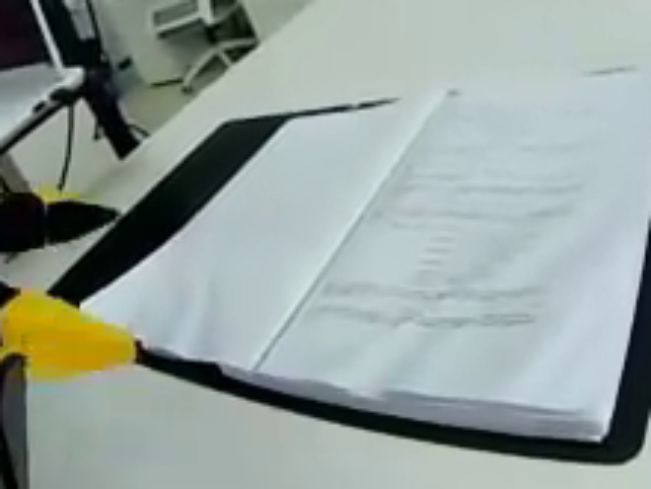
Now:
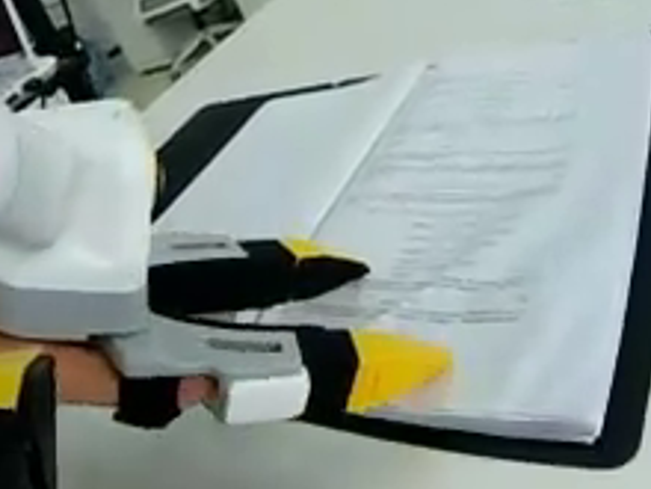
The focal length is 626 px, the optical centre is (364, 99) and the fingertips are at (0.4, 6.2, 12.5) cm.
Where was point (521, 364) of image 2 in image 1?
[534, 368]
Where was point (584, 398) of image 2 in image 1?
[593, 400]
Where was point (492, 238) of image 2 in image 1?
[509, 253]
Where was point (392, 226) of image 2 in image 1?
[414, 240]
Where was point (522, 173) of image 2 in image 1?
[538, 195]
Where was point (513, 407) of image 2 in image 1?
[526, 407]
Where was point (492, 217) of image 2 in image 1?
[510, 234]
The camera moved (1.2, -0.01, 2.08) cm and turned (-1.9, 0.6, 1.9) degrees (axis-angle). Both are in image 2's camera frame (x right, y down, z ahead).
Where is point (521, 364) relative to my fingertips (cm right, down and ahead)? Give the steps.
Same point in image 1: (534, 368)
Lens distortion: too large to triangulate
Depth by eye ≈ 22.0 cm
Right of the camera ≈ 6.1 cm
Down from the camera ≈ 10.2 cm
Offset = (right, down, depth) − fingertips = (6.1, 10.2, 22.0) − (0.4, 6.2, 12.5) = (5.7, 4.0, 9.5) cm
If I closed now, would that point be between the fingertips? no
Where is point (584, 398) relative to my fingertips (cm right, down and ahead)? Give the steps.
Same point in image 1: (593, 400)
Lens distortion: too large to triangulate
Depth by eye ≈ 19.5 cm
Right of the camera ≈ 7.8 cm
Down from the camera ≈ 10.6 cm
Offset = (right, down, depth) − fingertips = (7.8, 10.6, 19.5) − (0.4, 6.2, 12.5) = (7.4, 4.4, 7.0) cm
If I closed now, would that point be between the fingertips? no
